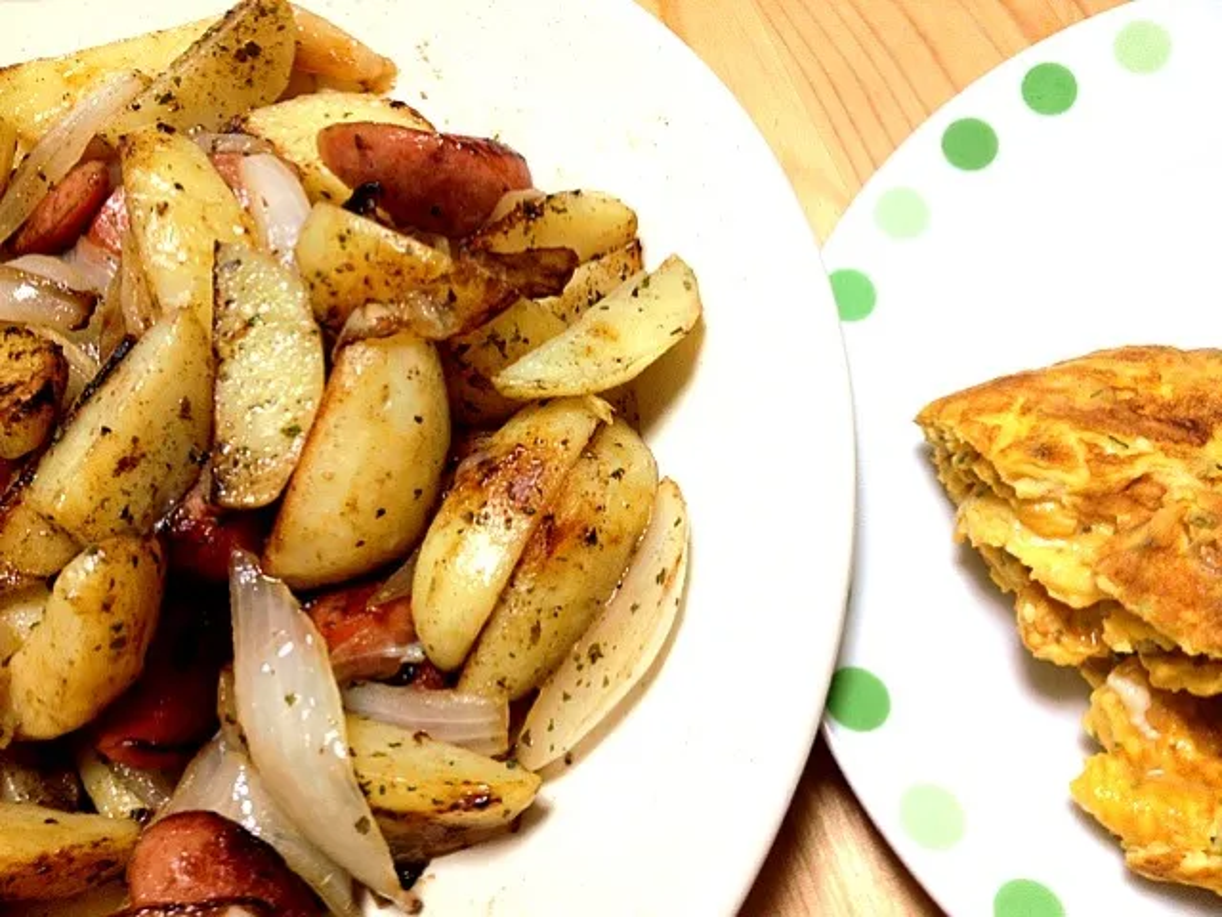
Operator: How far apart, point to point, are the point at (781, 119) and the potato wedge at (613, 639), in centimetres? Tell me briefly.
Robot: About 18.1 cm, straight-line.
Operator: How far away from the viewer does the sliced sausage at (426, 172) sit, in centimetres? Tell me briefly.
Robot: About 41.9 cm.
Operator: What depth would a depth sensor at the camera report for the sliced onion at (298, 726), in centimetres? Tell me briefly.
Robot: I'd say 37.9 cm.
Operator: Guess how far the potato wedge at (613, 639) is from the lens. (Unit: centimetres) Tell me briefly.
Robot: Looks like 39.3 cm.
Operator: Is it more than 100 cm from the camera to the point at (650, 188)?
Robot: no
